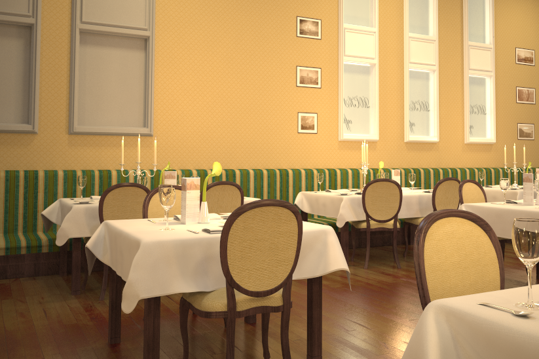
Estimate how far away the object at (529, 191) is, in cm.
507.8
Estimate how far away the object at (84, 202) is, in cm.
510.4
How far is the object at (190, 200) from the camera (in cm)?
355.7
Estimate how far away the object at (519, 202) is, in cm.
528.6
